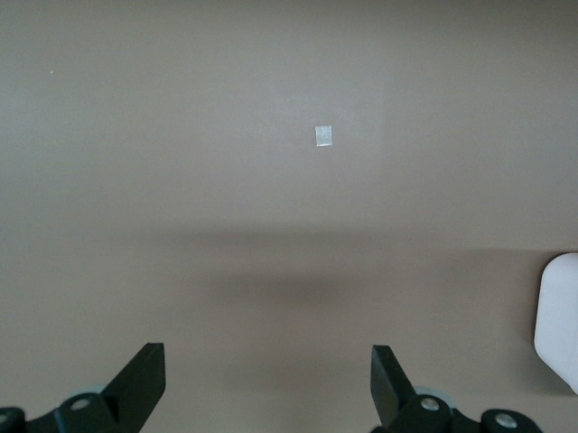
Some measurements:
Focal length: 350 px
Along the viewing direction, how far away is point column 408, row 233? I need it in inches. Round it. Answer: 21 inches
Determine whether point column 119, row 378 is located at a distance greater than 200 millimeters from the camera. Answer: no
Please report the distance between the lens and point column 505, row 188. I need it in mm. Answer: 533 millimeters
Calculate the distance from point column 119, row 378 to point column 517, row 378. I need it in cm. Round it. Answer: 68 centimeters
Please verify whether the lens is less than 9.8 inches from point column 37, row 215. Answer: no
